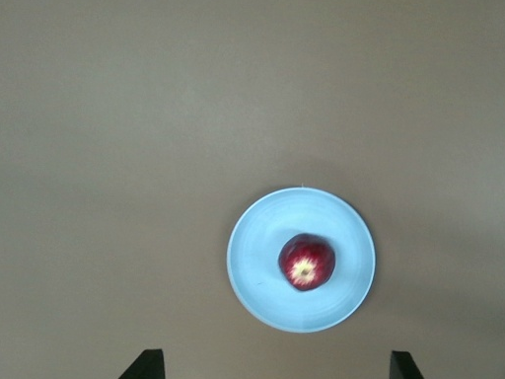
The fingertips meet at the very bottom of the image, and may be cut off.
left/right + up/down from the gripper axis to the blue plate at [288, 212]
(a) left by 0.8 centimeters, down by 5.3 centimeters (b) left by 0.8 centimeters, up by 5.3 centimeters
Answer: (b) left by 0.8 centimeters, up by 5.3 centimeters
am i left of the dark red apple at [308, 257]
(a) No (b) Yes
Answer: (b) Yes
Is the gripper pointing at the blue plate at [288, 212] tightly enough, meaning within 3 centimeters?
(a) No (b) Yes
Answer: (a) No
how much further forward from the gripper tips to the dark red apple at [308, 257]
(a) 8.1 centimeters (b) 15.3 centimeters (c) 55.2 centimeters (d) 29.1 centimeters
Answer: (d) 29.1 centimeters
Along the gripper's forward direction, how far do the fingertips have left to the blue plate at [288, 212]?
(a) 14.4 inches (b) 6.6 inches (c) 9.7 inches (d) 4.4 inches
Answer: (a) 14.4 inches
